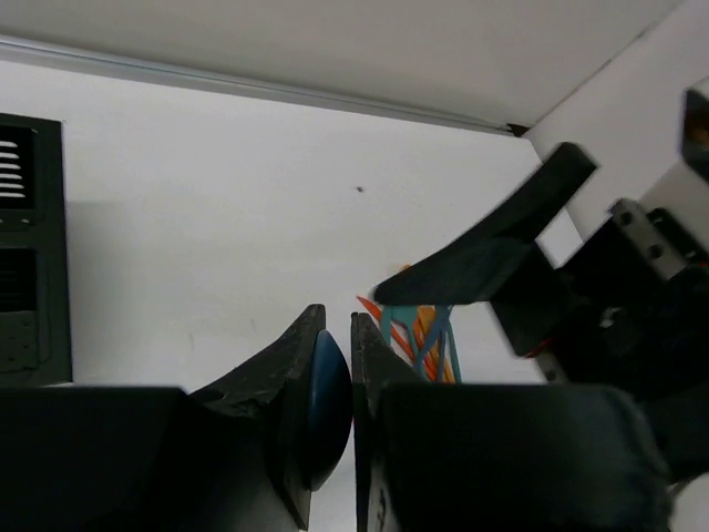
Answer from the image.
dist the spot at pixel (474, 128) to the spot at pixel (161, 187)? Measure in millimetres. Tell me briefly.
It's about 650 mm.
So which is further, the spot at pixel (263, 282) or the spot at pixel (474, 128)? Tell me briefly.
Farther: the spot at pixel (474, 128)
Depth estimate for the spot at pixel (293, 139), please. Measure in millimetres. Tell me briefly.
I'd estimate 595 mm.
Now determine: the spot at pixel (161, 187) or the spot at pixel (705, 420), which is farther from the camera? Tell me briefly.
The spot at pixel (161, 187) is farther.
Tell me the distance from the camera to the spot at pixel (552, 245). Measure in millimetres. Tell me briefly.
The camera is 819 mm from the spot at pixel (552, 245).
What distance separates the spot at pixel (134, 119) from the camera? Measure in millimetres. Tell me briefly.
I'd say 484 mm.
